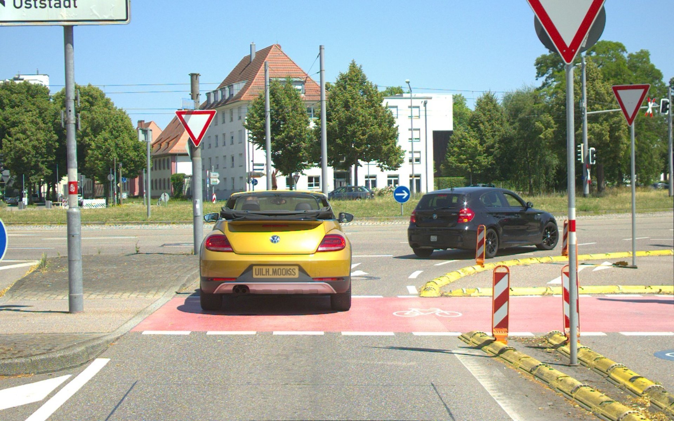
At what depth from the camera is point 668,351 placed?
11.2 m

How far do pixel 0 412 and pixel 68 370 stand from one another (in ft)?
5.19

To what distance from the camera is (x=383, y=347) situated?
1136cm

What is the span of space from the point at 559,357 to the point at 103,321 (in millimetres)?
5410

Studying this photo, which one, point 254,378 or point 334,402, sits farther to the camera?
point 254,378

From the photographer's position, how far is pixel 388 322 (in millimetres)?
13435

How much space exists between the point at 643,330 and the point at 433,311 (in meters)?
2.71

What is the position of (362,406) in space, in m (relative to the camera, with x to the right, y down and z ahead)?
(0.19, 1.36, 8.23)

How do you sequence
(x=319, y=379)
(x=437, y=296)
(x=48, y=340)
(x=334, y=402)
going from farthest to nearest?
1. (x=437, y=296)
2. (x=48, y=340)
3. (x=319, y=379)
4. (x=334, y=402)

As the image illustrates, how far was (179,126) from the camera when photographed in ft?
79.5

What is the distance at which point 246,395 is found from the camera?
8769 millimetres

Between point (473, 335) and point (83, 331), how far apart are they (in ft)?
13.3

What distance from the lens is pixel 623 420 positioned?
7.64m

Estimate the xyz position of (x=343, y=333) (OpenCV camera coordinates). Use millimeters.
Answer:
(96, 1328, 12597)

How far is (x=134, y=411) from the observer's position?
8086 mm

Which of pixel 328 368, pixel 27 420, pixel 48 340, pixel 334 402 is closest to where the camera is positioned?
pixel 27 420

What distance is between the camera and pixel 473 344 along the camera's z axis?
11.4 meters

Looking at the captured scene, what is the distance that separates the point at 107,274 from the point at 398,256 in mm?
7813

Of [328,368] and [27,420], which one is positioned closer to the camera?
[27,420]

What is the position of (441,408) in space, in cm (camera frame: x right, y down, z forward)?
(74, 139, 832)

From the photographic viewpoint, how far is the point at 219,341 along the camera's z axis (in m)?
11.9

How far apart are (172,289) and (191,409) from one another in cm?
887
